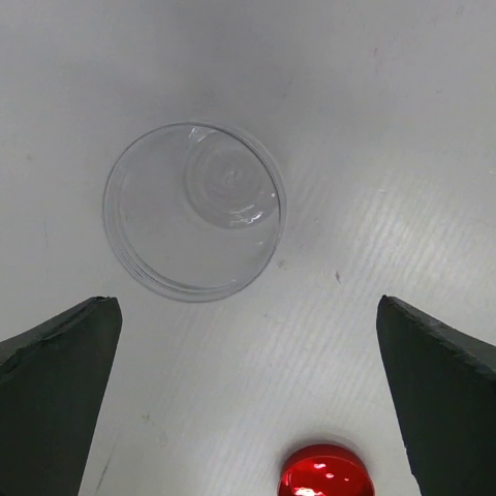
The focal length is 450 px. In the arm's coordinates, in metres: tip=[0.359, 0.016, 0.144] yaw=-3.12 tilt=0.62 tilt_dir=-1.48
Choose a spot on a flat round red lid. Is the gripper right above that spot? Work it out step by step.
Flat round red lid: at (326, 472)
Where the gripper would land: (259, 230)
Offset right in the image ~ 0.046 m
Offset up in the image ~ -0.160 m
Image right, in the arm's axes = (cos(yaw), sin(yaw)) = (cos(-3.12), sin(-3.12)) = (-1.000, -0.022)
Image up, in the arm's axes = (-sin(yaw), cos(yaw)) = (0.022, -1.000)
Move = offset right * image right + offset up * image up = 0.046 * (-1.000, -0.022) + (-0.160) * (0.022, -1.000) = (-0.050, 0.159) m
Goal = tip + move = (0.359, 0.016) + (-0.050, 0.159) = (0.309, 0.175) m
Distance to move = sqrt((-0.050)**2 + 0.159**2) = 0.167 m
Lined up (within 0.02 m)? 0.167 >= 0.02, so no
